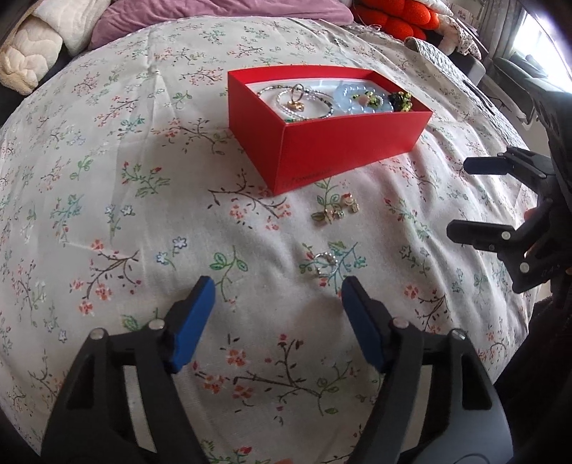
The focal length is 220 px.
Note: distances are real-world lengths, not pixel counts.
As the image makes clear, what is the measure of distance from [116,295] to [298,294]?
0.368 ft

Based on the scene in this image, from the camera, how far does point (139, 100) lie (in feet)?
0.627

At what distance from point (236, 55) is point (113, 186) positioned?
10.35 inches

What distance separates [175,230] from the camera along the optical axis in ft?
0.426

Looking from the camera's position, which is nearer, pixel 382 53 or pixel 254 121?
pixel 254 121

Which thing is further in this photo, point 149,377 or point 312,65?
point 312,65

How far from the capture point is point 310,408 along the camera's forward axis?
0.286 ft

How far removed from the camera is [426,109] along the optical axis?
0.165m

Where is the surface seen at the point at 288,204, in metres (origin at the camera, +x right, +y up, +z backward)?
(0.008, 0.014, -0.153)

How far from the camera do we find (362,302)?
0.088 metres

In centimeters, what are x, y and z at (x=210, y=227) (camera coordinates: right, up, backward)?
(-4.2, -0.2, -13.5)

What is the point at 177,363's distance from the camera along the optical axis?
2.32 inches

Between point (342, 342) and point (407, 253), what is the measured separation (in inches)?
3.22

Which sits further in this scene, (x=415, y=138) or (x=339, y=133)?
(x=415, y=138)

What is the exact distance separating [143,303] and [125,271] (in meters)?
0.025

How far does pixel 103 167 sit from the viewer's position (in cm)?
14.4

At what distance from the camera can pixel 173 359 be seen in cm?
5.8

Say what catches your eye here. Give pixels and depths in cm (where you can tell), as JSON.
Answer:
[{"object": "small silver beaded ring", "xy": [323, 263]}, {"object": "cream fleecy blanket", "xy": [31, 53]}, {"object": "pale cotton sheet", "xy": [143, 214], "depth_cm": 13.0}]
